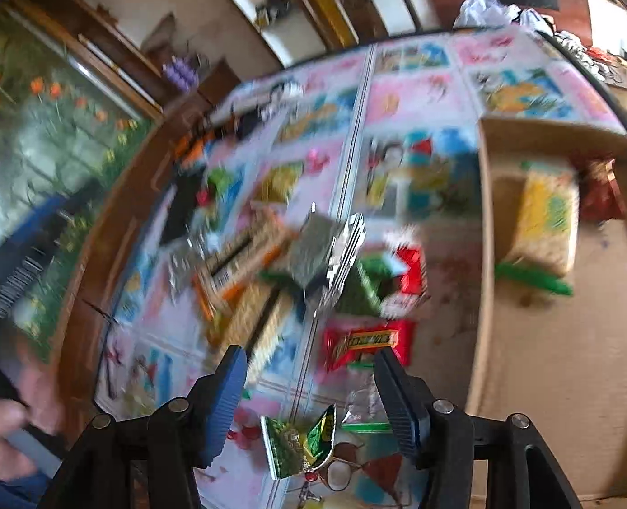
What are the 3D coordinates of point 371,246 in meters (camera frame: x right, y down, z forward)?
(0.049, -0.007, 0.233)

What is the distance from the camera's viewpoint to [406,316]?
0.182m

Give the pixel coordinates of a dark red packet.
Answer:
(601,188)

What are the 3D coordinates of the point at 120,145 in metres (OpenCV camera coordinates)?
(-0.929, -0.559, 1.041)

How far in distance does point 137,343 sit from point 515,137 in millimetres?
526

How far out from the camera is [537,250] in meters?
0.143

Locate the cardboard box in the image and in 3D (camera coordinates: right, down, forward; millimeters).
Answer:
(505,328), at (130, 47, 150)

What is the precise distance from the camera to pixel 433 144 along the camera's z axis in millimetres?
256

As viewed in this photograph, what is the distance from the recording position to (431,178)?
9.39 inches

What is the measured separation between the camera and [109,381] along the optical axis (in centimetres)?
33.1

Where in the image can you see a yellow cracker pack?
[543,225]

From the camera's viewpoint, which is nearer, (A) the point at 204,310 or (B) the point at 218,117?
(A) the point at 204,310

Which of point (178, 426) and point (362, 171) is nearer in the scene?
point (178, 426)

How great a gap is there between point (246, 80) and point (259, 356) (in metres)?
1.858

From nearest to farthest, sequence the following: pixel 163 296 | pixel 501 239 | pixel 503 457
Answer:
pixel 503 457 < pixel 501 239 < pixel 163 296

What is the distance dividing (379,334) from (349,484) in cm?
11.4

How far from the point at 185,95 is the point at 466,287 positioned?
1627 mm

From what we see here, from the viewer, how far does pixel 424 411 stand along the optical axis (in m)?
0.068

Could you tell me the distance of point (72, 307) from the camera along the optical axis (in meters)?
0.735

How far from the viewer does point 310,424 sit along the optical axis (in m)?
0.182

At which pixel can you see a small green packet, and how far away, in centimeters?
(300,446), 15.2 centimeters
